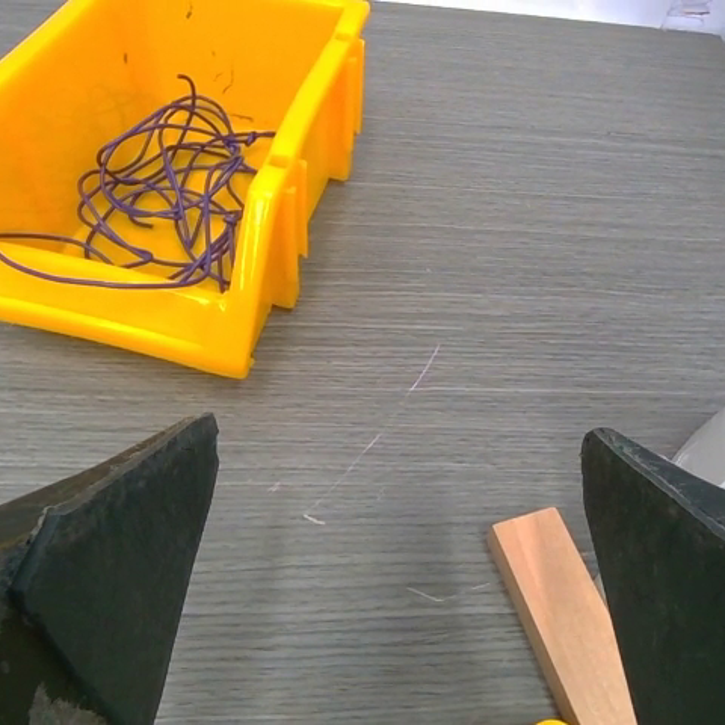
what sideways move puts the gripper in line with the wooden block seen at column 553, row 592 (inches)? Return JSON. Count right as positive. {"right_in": 2.0}
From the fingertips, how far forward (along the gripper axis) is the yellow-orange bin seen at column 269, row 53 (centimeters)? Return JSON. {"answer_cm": 23.6}
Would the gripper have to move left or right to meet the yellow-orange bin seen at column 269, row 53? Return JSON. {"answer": "left"}
